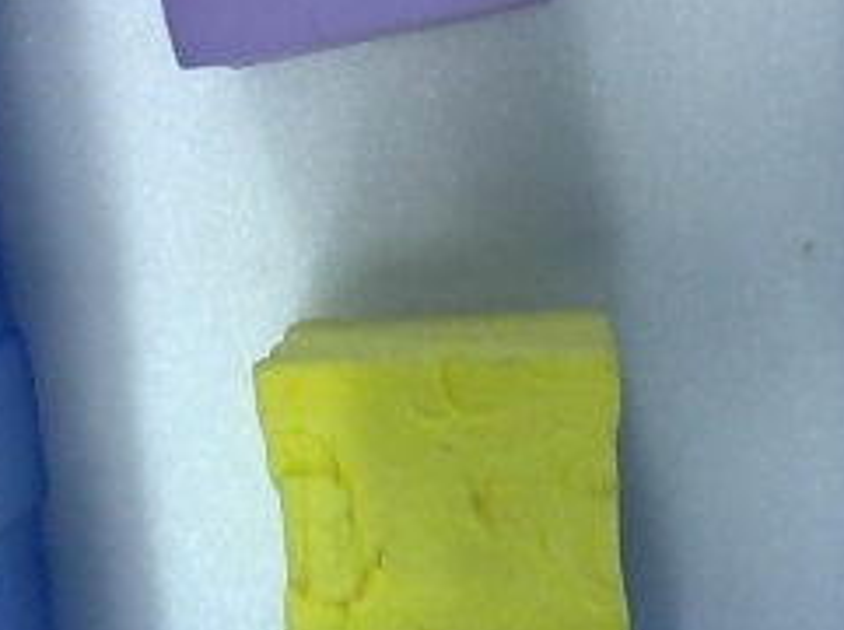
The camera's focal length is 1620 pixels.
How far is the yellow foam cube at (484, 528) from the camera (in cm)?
25.1
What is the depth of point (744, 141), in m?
0.29
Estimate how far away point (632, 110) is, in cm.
29.3
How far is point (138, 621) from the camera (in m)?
0.31
